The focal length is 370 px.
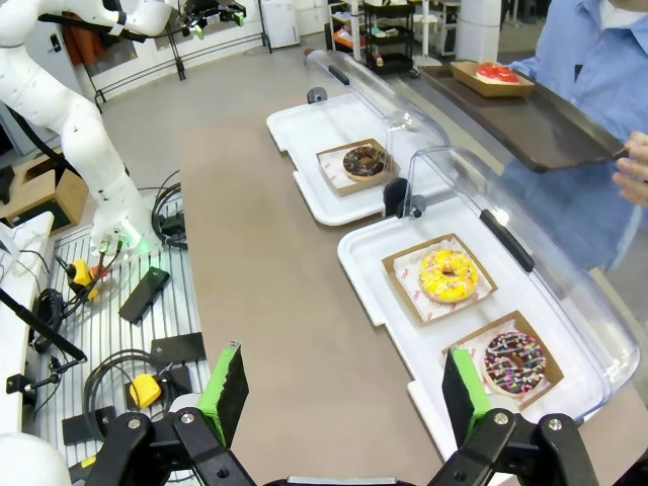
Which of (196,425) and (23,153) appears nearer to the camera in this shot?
(196,425)

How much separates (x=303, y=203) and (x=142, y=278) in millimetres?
439

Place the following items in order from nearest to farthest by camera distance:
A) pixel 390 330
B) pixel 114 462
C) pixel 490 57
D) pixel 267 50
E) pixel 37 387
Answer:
pixel 114 462 < pixel 390 330 < pixel 37 387 < pixel 490 57 < pixel 267 50

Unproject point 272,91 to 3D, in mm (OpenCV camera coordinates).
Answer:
(-430, -1329, 2843)

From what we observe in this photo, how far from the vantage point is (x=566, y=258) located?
0.367m

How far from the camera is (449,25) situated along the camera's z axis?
2.937 metres

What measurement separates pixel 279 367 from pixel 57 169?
8.540ft

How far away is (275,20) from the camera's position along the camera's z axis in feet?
10.976

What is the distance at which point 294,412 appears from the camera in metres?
0.471

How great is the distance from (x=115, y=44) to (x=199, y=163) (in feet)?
11.630

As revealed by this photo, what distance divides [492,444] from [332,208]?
2.076ft

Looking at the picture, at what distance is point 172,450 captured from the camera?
0.089 m

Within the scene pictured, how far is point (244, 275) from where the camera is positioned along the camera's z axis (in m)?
0.631

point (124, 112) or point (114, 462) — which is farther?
point (124, 112)

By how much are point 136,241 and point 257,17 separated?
3.618m

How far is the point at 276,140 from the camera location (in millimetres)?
841

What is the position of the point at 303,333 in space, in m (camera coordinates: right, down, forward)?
(-0.032, 0.124, 0.549)

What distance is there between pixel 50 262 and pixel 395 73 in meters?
2.964

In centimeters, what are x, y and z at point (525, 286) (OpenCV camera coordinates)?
(33.4, 5.7, 54.6)

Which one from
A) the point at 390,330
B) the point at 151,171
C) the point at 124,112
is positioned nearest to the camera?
the point at 390,330

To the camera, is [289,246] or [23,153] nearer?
[289,246]

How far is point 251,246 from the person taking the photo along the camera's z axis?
2.207ft

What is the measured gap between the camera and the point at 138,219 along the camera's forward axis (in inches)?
34.67
